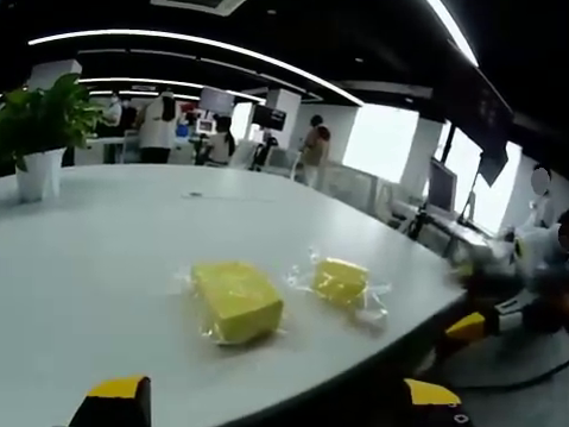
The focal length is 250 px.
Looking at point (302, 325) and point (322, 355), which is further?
point (302, 325)

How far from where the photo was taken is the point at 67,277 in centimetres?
21.6

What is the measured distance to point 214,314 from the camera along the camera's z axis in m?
0.195

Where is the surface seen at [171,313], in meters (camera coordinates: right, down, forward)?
(-0.117, 0.099, 0.225)

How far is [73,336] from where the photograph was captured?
0.149 m

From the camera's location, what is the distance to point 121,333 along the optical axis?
176mm

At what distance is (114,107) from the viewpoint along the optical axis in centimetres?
334.3

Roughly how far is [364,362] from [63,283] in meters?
0.363

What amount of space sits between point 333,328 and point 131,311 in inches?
8.99

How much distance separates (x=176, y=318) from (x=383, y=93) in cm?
547.7

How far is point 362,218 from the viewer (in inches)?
36.84

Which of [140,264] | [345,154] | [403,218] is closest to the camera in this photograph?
[140,264]

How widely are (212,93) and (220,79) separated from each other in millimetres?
3460

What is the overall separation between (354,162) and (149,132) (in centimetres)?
432.7

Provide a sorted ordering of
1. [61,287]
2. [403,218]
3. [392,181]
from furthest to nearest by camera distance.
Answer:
[392,181] → [403,218] → [61,287]

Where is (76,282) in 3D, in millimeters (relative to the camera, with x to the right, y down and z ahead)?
(-248, 67, 215)

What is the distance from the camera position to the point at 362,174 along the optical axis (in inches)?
68.88

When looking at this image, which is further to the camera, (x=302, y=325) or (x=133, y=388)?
(x=302, y=325)

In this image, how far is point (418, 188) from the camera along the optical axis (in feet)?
14.378

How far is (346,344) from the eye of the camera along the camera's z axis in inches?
9.69

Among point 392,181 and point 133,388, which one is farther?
point 392,181

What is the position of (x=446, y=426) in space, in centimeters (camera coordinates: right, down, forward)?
(6.0, 7.0, 5.0)

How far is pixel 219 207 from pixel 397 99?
5168 millimetres
